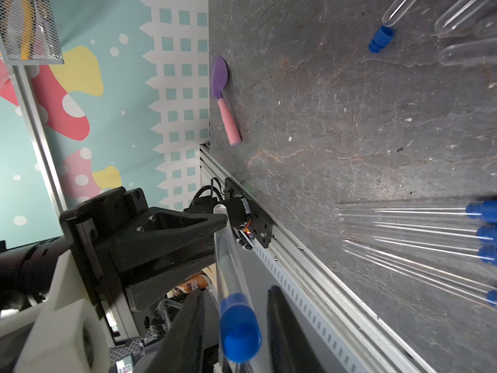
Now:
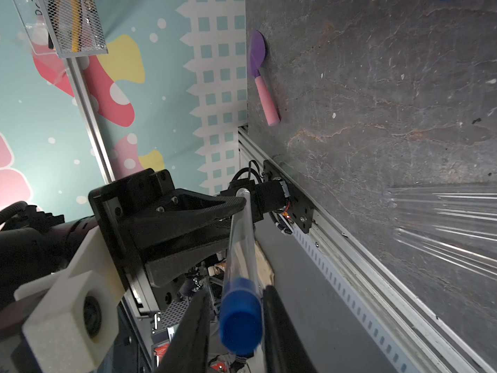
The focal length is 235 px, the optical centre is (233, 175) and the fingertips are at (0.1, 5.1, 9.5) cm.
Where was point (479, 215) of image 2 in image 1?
[405, 227]
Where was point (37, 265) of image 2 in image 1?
out of view
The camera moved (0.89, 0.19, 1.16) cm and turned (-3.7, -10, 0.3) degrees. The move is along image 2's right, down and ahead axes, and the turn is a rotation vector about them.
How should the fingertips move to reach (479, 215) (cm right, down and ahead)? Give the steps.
Match in image 1: (405, 227)
Lens distortion: small
With the camera's turn undone = (405, 227) rotated by (3.7, 10, -0.3) degrees = (475, 217)
Disparity in x = 475 - 479 = -4 px, too small to triangulate
Depth ≈ 20.2 cm
Right of the camera = (x - centre x) × depth / focal length = (479 - 233) × 20.2 / 235 = 21.1 cm
Down from the camera = (y - centre y) × depth / focal length = (215 - 175) × 20.2 / 235 = 3.4 cm
Offset = (right, down, depth) - fingertips = (21.1, 3.4, 20.2) - (0.1, 5.1, 9.5) = (21.0, -1.7, 10.7) cm
Between the fingers? no
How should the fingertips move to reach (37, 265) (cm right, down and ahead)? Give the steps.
Match in image 1: out of view, so can't triangulate
Depth ≈ 17.6 cm
Right of the camera ≈ -14.7 cm
Down from the camera ≈ 6.3 cm
Offset = (right, down, depth) - fingertips = (-14.7, 6.3, 17.6) - (0.1, 5.1, 9.5) = (-14.8, 1.2, 8.1) cm
Between the fingers? no
